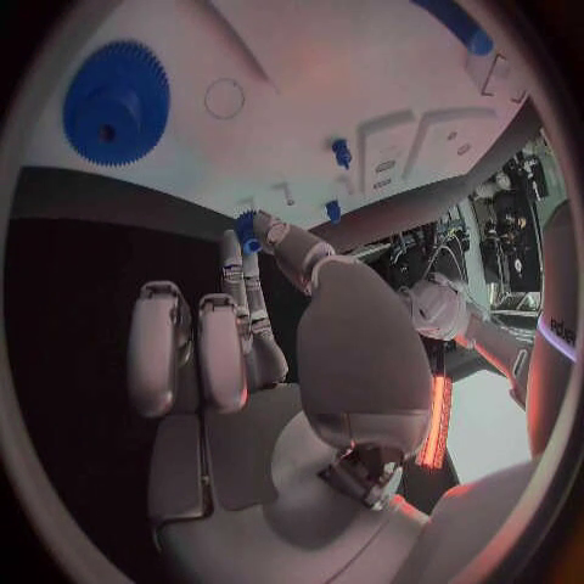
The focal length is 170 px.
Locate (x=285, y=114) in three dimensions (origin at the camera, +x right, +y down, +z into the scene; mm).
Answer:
(-1, -99, 89)

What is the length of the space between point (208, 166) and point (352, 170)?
0.154 metres

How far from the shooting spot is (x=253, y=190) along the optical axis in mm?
161

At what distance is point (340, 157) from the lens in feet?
0.409

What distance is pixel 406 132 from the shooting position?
0.103 metres

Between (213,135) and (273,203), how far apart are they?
11.5 centimetres

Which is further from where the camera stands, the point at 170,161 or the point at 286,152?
the point at 286,152

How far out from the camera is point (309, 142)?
0.119 m

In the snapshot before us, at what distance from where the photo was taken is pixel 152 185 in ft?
0.326

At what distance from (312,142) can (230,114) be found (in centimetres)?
7.2

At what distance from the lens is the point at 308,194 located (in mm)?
196

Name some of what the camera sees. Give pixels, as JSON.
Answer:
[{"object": "gear", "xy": [116, 102]}]

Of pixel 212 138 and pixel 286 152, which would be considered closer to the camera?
pixel 212 138

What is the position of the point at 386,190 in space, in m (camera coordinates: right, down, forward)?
(0.158, -0.131, 0.216)

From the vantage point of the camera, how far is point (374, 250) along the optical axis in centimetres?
140.5

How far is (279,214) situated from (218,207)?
0.091 m

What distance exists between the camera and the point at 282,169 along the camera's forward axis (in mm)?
144

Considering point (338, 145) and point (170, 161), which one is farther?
point (338, 145)
